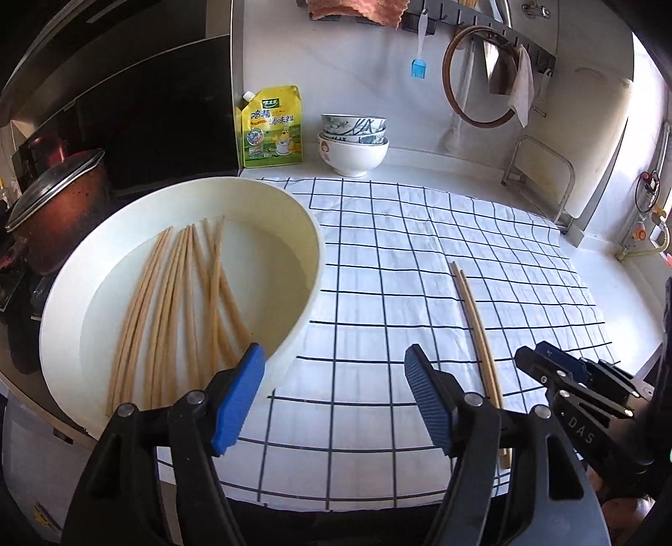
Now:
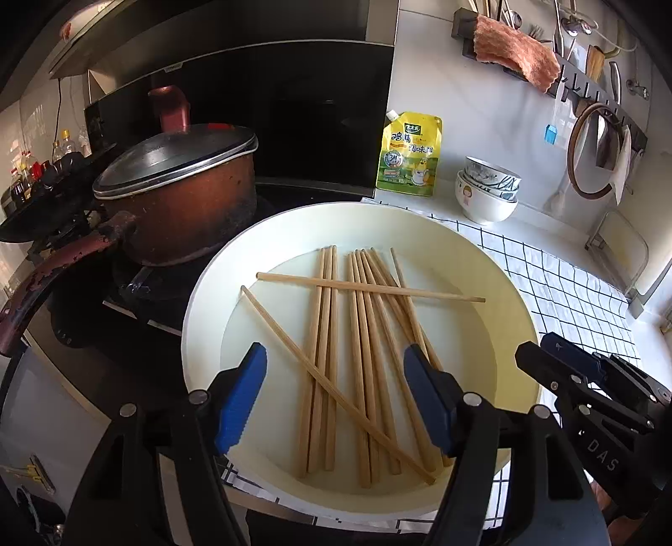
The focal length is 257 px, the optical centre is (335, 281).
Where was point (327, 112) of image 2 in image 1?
[184, 111]
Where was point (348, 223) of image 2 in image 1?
[176, 203]
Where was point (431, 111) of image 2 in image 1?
[289, 82]
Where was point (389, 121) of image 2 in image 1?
[247, 102]
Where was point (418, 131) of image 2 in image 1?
[276, 104]
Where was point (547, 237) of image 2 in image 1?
[445, 178]
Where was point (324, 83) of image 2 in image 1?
[177, 87]
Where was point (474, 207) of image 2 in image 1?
[335, 160]
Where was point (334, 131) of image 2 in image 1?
[193, 126]
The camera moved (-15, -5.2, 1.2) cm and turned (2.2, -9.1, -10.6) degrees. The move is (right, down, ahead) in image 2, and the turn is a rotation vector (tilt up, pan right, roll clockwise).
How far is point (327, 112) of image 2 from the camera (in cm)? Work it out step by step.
Match in image 1: (184, 111)
Lens distortion: too large to triangulate
Depth by eye ≈ 38.1 cm
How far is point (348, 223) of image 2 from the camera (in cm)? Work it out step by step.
Match in image 1: (176, 203)
Lens distortion: too large to triangulate
Depth by eye ≈ 29.0 cm
